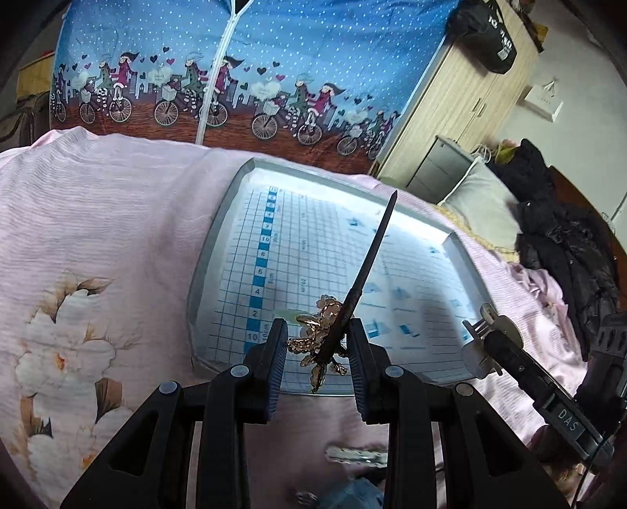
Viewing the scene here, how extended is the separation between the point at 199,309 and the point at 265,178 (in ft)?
0.647

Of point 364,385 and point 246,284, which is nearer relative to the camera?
point 364,385

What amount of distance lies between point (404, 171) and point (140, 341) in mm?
1295

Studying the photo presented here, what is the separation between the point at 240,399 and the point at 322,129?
0.925 metres

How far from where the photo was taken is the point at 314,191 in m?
0.305

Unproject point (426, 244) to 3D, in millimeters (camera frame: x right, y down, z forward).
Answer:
(175, -31, 351)

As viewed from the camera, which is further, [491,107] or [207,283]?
[491,107]

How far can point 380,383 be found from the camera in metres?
0.072

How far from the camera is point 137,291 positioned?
5.45 inches

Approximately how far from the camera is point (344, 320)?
0.371 feet

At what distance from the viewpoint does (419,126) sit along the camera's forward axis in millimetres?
944

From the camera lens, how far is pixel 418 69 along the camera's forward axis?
0.673 meters

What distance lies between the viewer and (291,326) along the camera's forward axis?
179 mm

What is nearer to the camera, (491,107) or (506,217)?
(506,217)

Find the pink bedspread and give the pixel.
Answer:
[98, 219]

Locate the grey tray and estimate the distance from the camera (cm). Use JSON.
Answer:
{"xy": [204, 274], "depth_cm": 15.9}

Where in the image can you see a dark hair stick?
[359, 284]

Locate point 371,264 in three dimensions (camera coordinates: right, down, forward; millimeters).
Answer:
(33, 1, 140)

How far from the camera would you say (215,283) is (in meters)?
0.177

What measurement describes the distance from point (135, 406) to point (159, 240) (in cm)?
13.2
